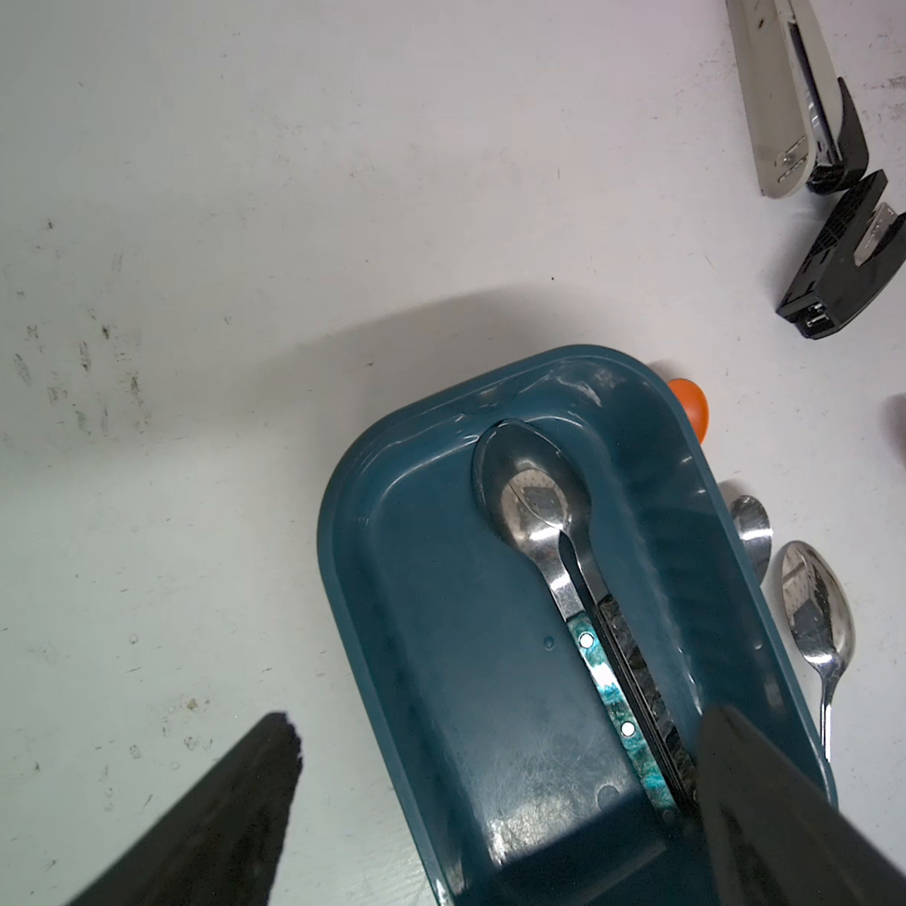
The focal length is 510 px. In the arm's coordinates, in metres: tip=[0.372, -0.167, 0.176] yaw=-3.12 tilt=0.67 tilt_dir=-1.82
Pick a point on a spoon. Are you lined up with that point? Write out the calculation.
Spoon: pixel (816, 605)
Where the gripper would land if lowered straight down: (436, 613)
Gap right in the image ≈ 0.217 m
Gap up in the image ≈ -0.002 m
Image right, in the arm's axes = (cos(yaw), sin(yaw)) = (cos(-3.12), sin(-3.12)) = (-1.000, -0.022)
Image up, in the arm's axes = (-sin(yaw), cos(yaw)) = (0.022, -1.000)
Move = gap right × image right + gap up × image up = 0.217 × (-1.000, -0.022) + (-0.002) × (0.022, -1.000) = (-0.217, -0.003) m
Goal = tip + move = (0.372, -0.167) + (-0.217, -0.003) = (0.155, -0.170) m
Distance to move = √((-0.217)² + (-0.003)²) = 0.217 m
Lined up (within 0.02 m)? 0.217 ≥ 0.02, so no
